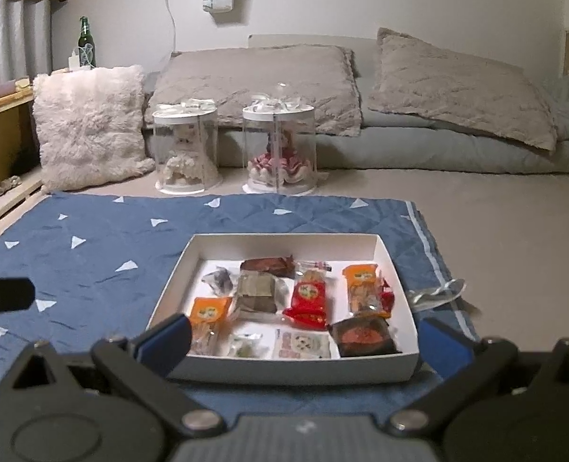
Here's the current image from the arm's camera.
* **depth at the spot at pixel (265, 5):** 114.4 cm
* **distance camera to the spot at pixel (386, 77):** 104.9 cm
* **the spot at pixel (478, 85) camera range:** 98.8 cm
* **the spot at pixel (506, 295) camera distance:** 49.6 cm
